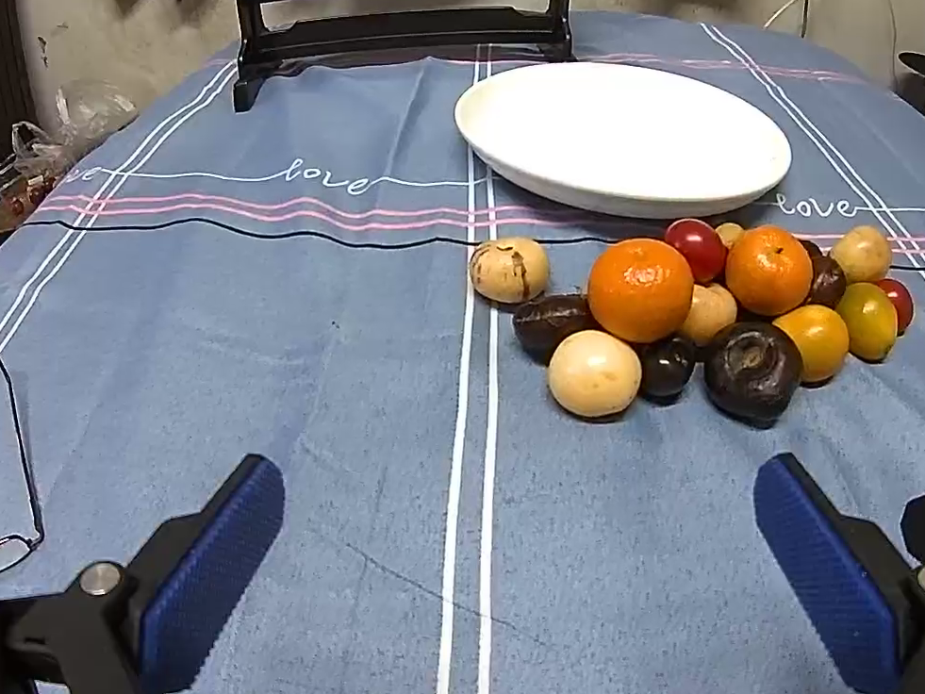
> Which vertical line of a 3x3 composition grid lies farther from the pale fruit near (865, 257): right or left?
left
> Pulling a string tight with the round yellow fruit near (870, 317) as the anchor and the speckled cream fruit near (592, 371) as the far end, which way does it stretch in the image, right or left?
left
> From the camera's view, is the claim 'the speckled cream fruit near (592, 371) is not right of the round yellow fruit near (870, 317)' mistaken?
no
